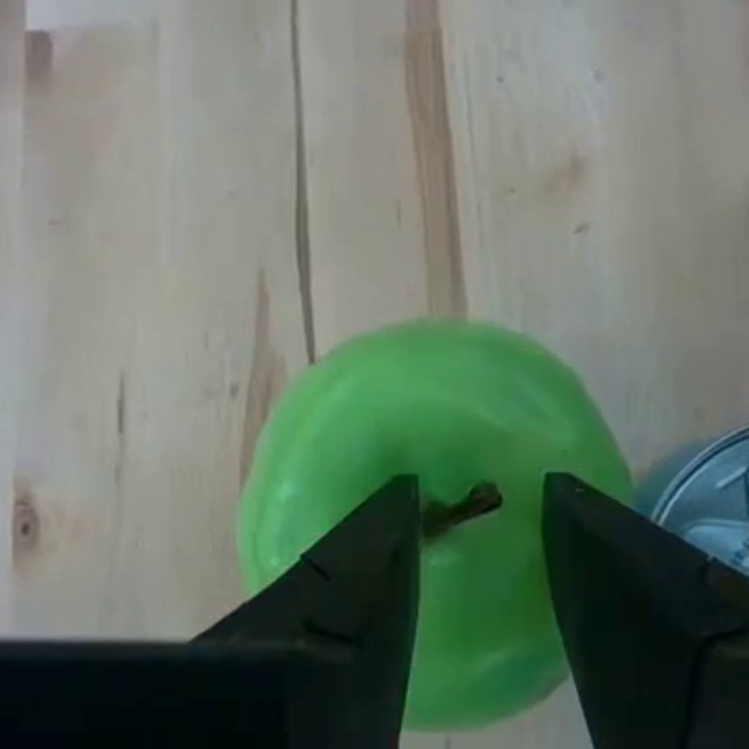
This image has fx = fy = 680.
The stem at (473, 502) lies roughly 0.2 cm from the fingertips.
